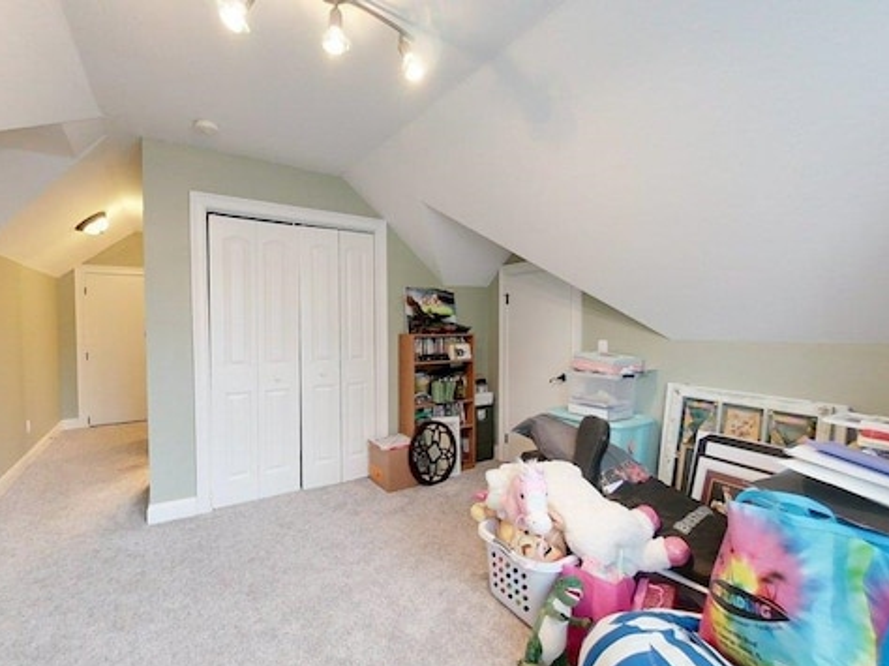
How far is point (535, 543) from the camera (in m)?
1.70
